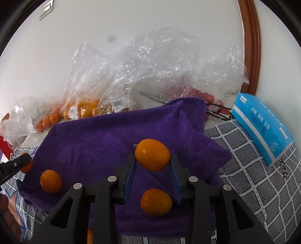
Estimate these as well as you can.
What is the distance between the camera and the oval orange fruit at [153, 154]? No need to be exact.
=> 10 cm
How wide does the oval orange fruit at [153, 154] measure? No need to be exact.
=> 3 cm
